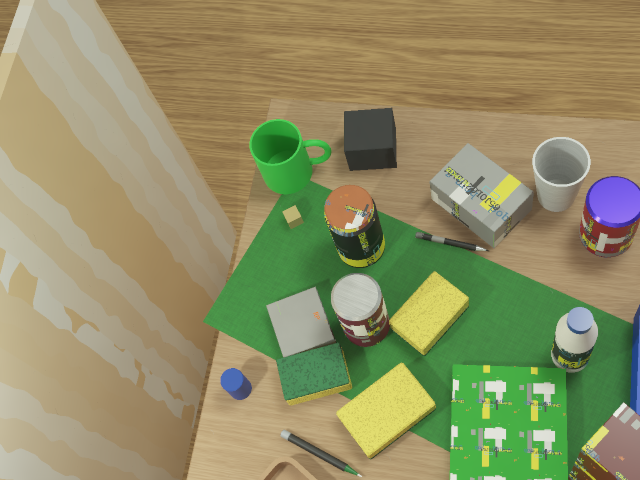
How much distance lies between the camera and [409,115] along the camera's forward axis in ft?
4.689

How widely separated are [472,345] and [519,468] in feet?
0.582

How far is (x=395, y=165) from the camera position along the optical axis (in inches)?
54.68

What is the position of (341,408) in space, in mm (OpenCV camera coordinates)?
(29, 224, 1235)

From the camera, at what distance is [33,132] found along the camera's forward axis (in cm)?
120.3

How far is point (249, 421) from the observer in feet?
4.196

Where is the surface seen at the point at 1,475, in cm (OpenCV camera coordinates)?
(-41.3, 30.5, 120.5)

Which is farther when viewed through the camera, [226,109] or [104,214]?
[226,109]

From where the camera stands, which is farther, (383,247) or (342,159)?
(342,159)

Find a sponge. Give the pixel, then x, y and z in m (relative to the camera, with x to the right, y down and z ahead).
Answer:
[386, 410], at (0.088, 0.224, 1.223)

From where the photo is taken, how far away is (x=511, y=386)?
1.220 meters

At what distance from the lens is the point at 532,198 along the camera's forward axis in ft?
4.259

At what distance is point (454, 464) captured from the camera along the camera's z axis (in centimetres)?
119.3

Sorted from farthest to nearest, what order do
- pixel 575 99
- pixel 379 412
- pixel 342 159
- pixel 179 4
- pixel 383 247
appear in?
pixel 179 4
pixel 575 99
pixel 342 159
pixel 383 247
pixel 379 412

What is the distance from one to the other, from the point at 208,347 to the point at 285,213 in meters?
0.675

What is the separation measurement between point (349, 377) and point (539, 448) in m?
0.266

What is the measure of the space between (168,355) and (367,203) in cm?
67.7

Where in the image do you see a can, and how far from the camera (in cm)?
(610, 216), 119.4 cm

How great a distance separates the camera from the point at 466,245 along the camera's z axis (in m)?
1.318
